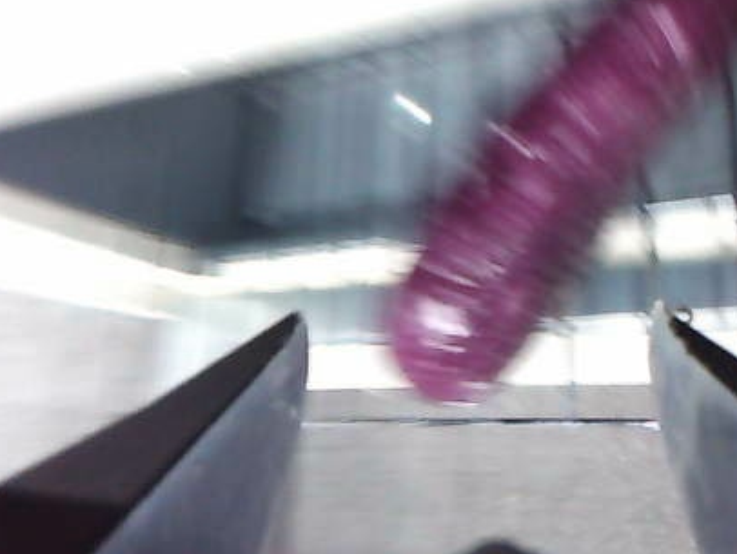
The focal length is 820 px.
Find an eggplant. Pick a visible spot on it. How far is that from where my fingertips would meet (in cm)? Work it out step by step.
Where the fingertips would meet: pixel (485, 333), depth: about 13.4 cm
Eggplant: pixel (552, 169), depth: about 18.2 cm
Ahead = object depth - fingertip depth = 18.2 - 13.4 = 4.8 cm
Right of the fingertips: about 1.5 cm
Down from the fingertips: about -2.7 cm
Distance = sqrt(ahead^2 + right^2 + down^2) = sqrt(4.8^2 + 1.5^2 + (-2.7)^2) = 5.7 cm
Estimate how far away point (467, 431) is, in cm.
30.0
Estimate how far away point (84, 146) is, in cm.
27.4
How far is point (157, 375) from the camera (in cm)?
37.4
